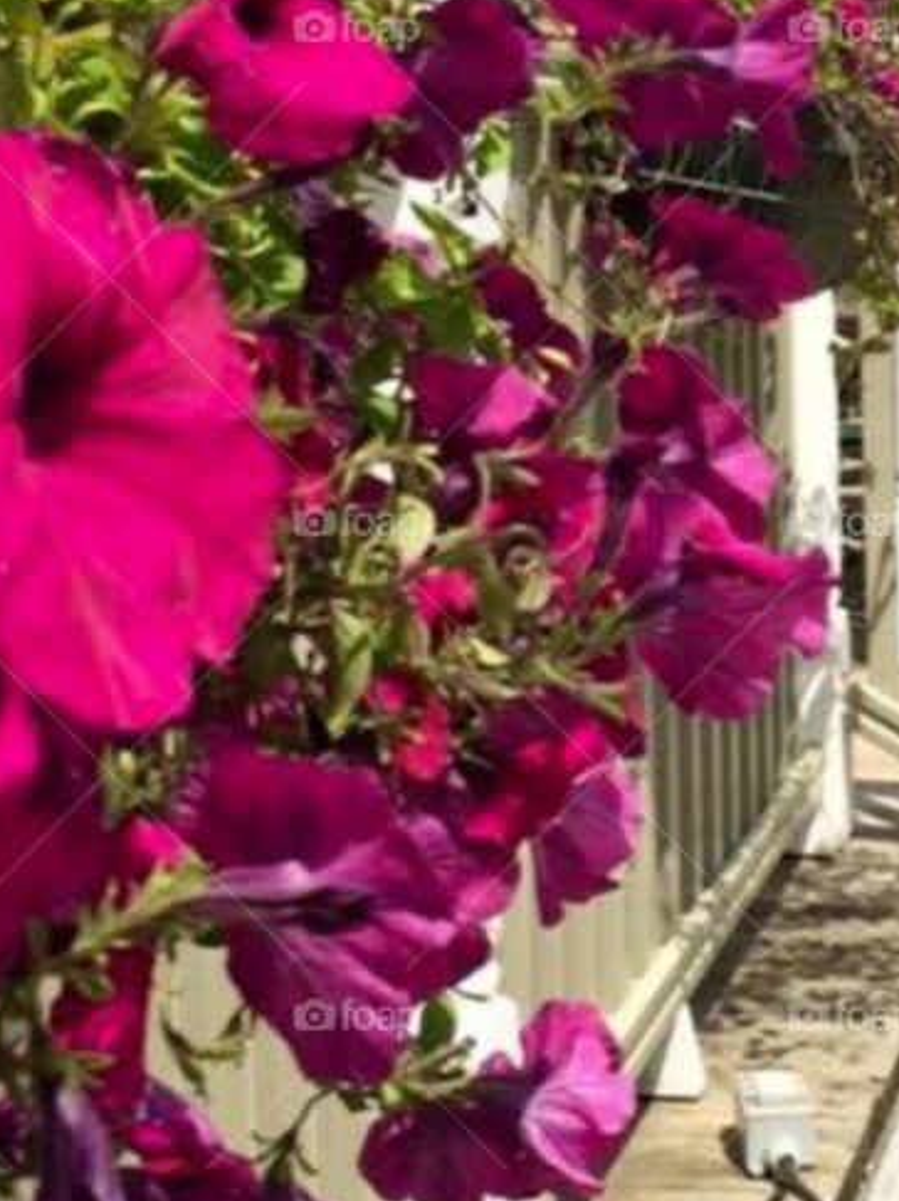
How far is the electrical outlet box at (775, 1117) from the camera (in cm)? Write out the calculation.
Edge pixels: (760, 1069), (760, 1179)
Real size ≈ 14.5 cm
Size in pixels = 1179 − 1069 = 110 px
Focal length ≈ 2910 px
Depth = focal length × real size / size in pixels = 2910 × 14.5 / 110 = 383.6 cm
